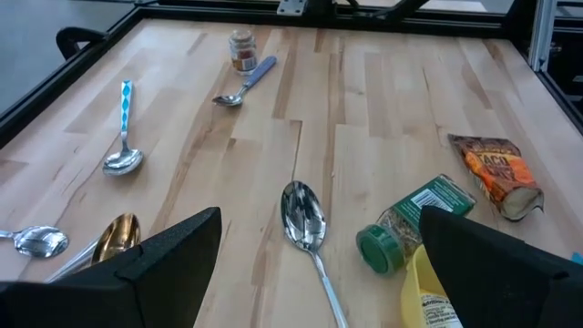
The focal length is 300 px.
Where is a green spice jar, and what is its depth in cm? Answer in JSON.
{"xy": [389, 240], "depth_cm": 23.9}
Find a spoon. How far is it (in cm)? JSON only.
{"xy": [223, 100], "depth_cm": 40.0}
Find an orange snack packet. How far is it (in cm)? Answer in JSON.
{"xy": [495, 162], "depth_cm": 33.4}
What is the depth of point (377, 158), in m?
0.352
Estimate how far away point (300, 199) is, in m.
0.276
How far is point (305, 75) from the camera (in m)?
0.466
